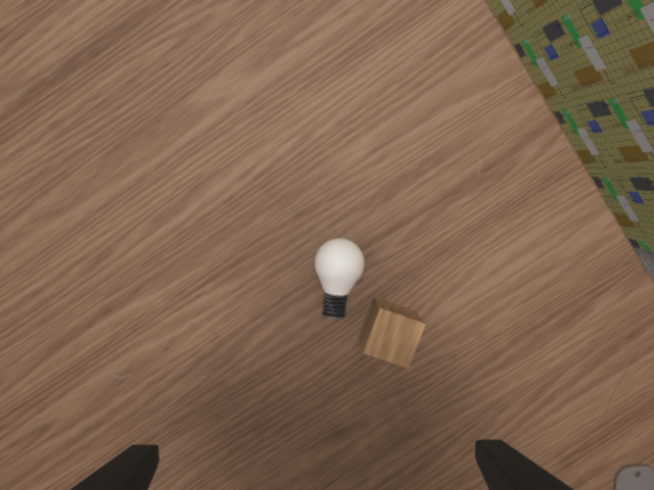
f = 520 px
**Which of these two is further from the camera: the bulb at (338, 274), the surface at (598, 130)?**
surface at (598, 130)

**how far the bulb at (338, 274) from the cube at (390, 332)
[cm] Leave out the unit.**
4.4

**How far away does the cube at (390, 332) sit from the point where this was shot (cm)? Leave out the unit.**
28.5

